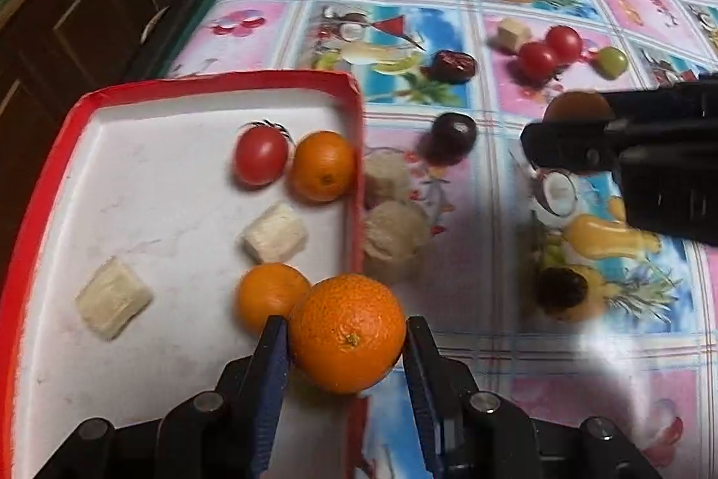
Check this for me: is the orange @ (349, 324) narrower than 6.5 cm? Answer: yes
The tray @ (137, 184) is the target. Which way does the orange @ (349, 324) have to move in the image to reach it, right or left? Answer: left
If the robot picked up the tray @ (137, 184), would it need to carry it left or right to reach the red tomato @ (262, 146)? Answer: right
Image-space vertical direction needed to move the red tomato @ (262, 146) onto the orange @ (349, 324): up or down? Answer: down
